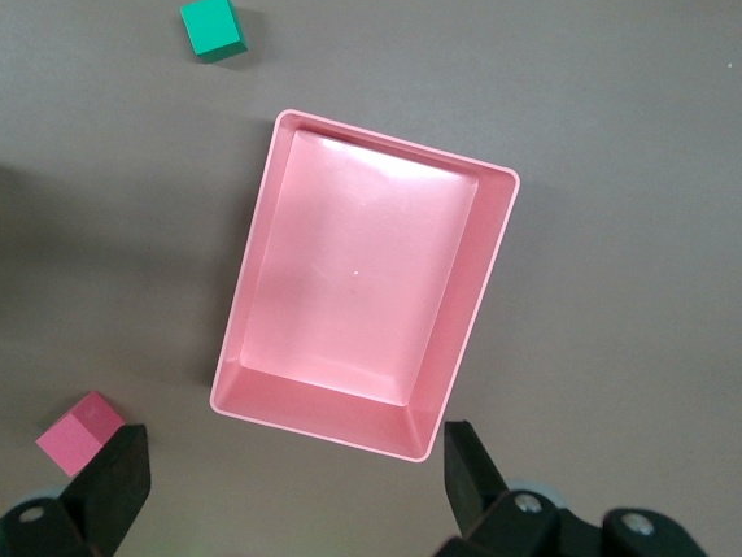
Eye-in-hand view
<question>In the gripper frame, how far must I translate up or down so I'm aligned with the green cube (centimeters)? Roughly is fine. Answer in a sentence.</question>
<answer>According to the wrist camera, the green cube sits relative to the claw's center line at 23 cm up.</answer>
<question>Side offset from my fingertips to the pink tray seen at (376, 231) (centimeters)? Roughly is fine. Answer in a sentence.</question>
<answer>Lining my fingers up with the pink tray takes a sideways move of 7 cm right.</answer>
<question>How much do the fingers need to go left or right to get in line with the green cube (centimeters)? Roughly is fine. Answer in a sentence.</question>
<answer>Lining my fingers up with the green cube takes a sideways move of 10 cm left.</answer>
<question>Would you say the end effector should go up or down, in its camera view, to point directly at the pink tray? Answer in a sentence.</question>
<answer>For pointing at the pink tray, the required shift in the wrist image is up.</answer>
<question>how far ahead of the gripper tips is the green cube along its axis
(Unit: centimeters) Roughly is fine. Answer in a sentence.</question>
<answer>Looking down the gripper's axis, the fingertips are behind the green cube by 37 cm.</answer>
